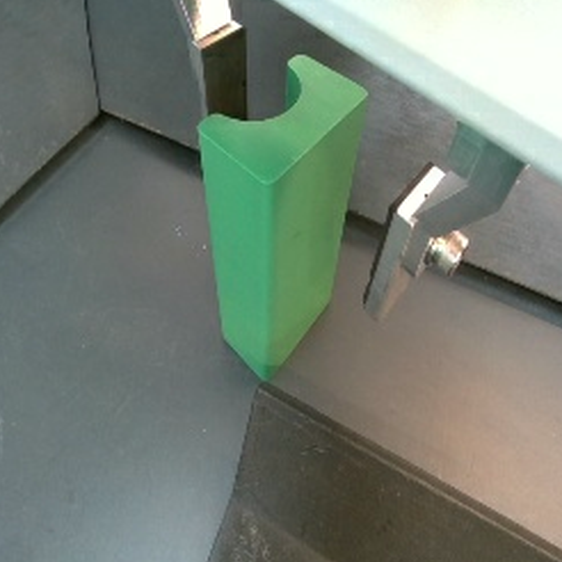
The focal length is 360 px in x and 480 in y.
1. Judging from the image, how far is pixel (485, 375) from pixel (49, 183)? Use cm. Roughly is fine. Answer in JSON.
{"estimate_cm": 30}
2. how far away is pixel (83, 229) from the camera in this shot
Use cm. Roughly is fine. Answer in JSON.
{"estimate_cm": 23}
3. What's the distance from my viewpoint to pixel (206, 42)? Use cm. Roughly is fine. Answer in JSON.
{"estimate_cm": 14}
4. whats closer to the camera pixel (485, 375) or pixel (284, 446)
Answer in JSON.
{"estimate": "pixel (284, 446)"}
